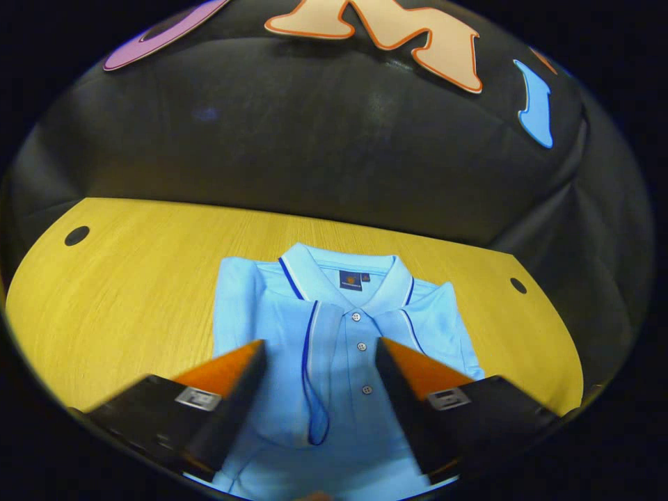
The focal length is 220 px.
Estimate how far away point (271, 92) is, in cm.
19.9
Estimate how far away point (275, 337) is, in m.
0.168
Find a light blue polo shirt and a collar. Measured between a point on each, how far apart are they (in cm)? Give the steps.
Light blue polo shirt: at (325, 300), depth: about 21.5 cm
Collar: at (303, 259), depth: about 25.3 cm
Offset in the image plane: about 5.0 cm
Depth offset = 25.3 - 21.5 = 3.8 cm
Straight-line distance = sqrt(offset in the image plane^2 + depth offset^2) = sqrt(5.0^2 + 3.8^2) = 6.3 cm
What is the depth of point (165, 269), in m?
0.192
